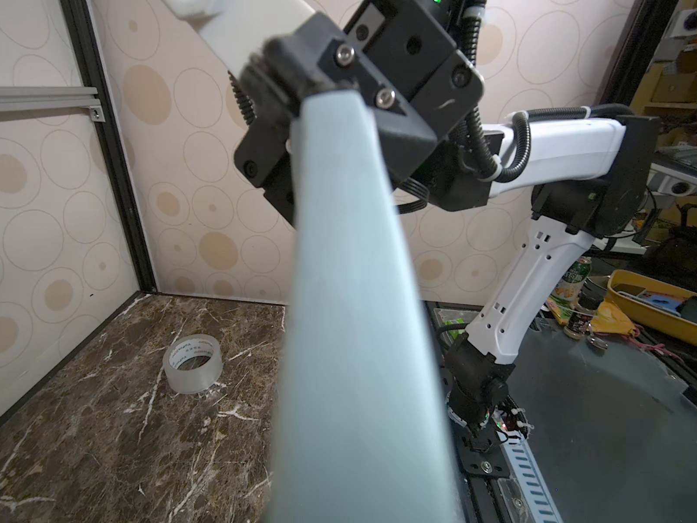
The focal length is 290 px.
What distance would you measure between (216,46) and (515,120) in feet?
0.84

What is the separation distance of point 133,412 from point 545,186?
27.16 inches

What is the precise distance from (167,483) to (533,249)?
17.50 inches

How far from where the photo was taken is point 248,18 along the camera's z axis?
12.5cm

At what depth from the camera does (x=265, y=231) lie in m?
0.72

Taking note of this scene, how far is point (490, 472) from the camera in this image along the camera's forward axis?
0.08 metres

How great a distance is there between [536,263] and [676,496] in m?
0.40

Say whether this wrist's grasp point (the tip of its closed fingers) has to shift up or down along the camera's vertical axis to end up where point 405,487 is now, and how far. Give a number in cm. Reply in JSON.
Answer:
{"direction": "up", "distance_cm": 2.0}

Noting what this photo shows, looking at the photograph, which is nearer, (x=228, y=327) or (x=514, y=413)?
(x=514, y=413)

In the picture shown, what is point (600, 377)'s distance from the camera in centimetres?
63.8

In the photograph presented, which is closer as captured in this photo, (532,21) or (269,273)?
(532,21)

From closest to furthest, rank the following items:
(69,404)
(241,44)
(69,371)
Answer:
(241,44), (69,404), (69,371)

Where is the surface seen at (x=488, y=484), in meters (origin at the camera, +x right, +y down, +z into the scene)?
(0.039, 0.059, 0.086)

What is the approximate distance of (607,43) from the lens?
1.827 ft

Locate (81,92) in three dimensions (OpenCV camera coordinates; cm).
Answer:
(-51.3, -30.2, 52.7)

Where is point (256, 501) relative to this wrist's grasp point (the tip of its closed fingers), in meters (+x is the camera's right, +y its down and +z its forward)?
(-0.117, 0.249, 0.289)

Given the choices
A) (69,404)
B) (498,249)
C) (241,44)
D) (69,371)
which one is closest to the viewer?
(241,44)

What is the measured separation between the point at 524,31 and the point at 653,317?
90.4 cm

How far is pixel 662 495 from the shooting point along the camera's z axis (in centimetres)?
45.4

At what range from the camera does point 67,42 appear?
0.52 metres

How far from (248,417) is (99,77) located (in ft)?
2.25

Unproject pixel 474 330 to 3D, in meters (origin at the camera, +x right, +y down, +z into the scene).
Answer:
(0.187, 0.096, 0.453)

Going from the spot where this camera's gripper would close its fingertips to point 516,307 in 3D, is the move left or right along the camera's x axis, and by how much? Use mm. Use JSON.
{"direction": "right", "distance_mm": 232}

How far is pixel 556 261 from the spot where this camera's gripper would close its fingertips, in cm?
39.9

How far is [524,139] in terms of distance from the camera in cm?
26.5

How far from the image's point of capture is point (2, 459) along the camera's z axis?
383 millimetres

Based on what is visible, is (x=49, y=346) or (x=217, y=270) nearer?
(x=49, y=346)
